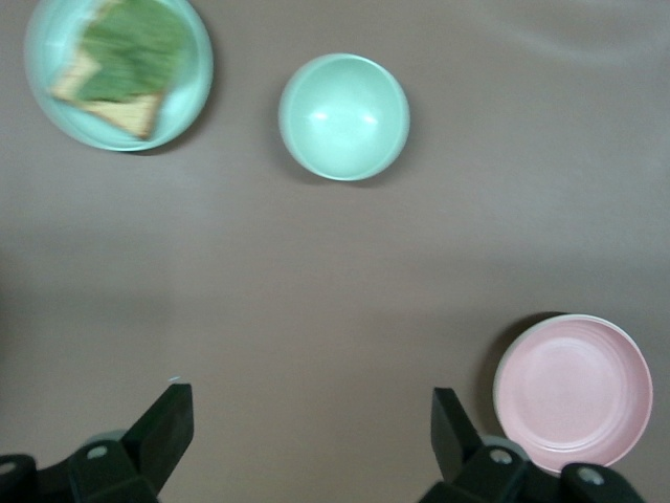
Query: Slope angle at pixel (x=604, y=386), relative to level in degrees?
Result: roughly 3 degrees
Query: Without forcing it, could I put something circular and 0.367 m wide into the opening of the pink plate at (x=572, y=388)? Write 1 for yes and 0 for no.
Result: 0
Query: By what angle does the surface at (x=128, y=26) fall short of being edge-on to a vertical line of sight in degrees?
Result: roughly 83 degrees
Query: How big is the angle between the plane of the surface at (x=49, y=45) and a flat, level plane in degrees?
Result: roughly 22 degrees
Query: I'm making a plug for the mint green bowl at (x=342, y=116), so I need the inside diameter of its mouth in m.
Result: roughly 0.127 m
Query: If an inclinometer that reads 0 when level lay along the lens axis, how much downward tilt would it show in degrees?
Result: roughly 85 degrees
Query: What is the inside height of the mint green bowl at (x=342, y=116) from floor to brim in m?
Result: roughly 0.041 m
